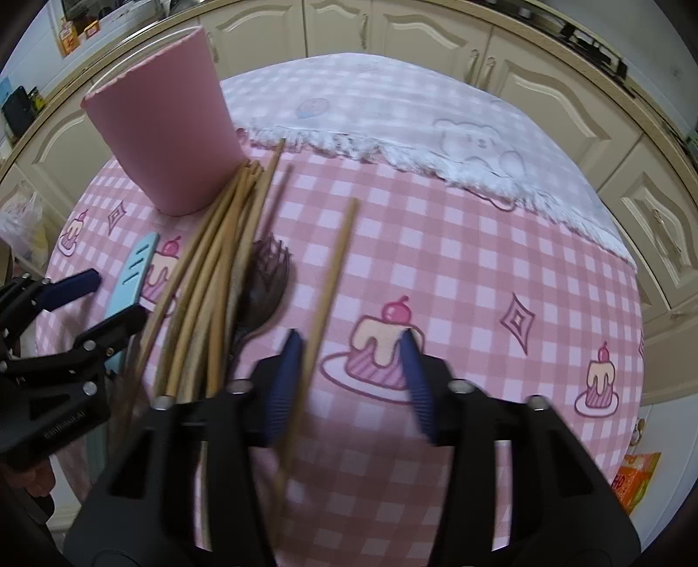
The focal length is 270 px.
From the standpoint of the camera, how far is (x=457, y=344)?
0.412 ft

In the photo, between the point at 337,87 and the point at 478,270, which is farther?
the point at 337,87

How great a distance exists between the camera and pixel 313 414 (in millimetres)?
111

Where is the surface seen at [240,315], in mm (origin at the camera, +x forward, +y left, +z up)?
(127, 56, -24)

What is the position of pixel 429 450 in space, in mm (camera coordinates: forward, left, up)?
(103, -37, -87)

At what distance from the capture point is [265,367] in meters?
0.090

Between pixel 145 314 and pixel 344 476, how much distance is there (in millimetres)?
143

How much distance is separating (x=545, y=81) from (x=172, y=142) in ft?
2.232

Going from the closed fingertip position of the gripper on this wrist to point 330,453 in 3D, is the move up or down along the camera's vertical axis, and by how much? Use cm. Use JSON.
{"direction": "down", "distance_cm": 4.9}

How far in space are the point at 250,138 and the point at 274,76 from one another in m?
0.132

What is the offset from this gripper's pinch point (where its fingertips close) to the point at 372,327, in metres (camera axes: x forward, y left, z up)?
(0.001, -0.009, 0.008)

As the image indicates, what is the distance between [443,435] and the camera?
0.065 meters

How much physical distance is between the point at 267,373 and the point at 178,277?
0.094 metres

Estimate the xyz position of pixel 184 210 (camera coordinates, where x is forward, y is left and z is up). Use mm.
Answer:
(156, 114, 40)

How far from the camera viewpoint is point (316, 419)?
0.110 metres

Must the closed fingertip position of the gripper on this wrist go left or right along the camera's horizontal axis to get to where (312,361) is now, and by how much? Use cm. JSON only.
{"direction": "left", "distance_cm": 2.0}

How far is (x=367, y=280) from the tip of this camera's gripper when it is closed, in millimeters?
33

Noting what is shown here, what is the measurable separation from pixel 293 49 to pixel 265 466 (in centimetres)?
133.5

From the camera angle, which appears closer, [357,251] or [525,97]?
[357,251]

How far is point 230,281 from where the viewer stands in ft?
0.412

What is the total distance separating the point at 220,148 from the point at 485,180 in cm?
18.0

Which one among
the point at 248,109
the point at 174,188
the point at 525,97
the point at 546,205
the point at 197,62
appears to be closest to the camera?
the point at 197,62

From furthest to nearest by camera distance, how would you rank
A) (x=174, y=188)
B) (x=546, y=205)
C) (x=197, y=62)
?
1. (x=546, y=205)
2. (x=174, y=188)
3. (x=197, y=62)

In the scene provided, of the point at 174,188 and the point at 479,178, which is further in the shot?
the point at 479,178

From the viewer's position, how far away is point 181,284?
136 millimetres

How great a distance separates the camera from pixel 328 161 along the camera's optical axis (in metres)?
0.177

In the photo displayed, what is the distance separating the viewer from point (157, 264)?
14.3 centimetres
